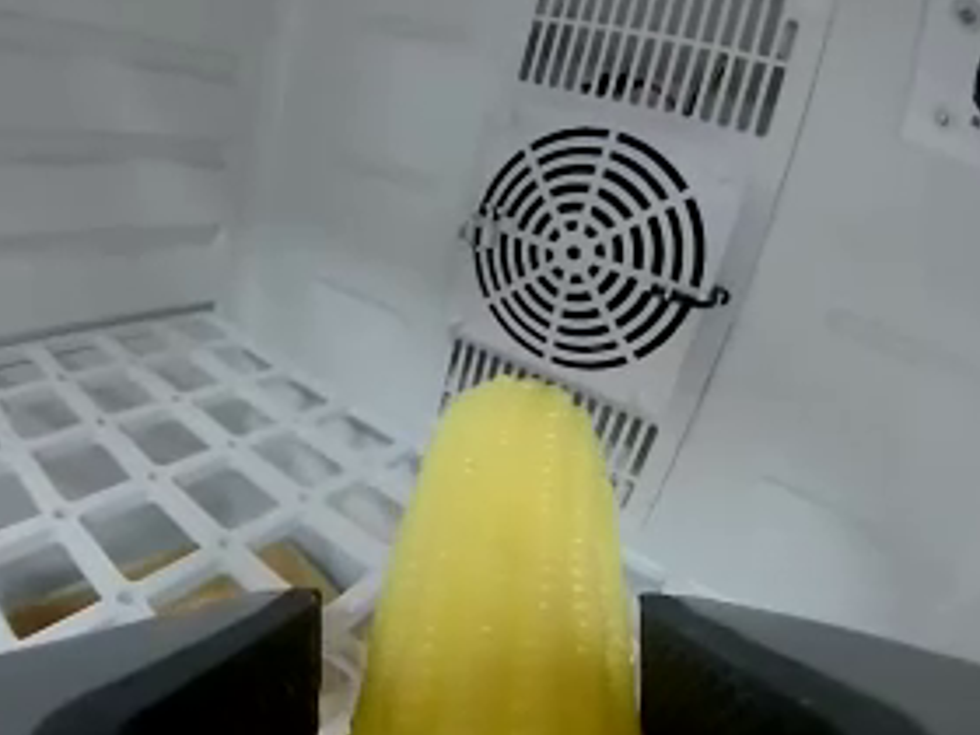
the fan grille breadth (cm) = 8.0
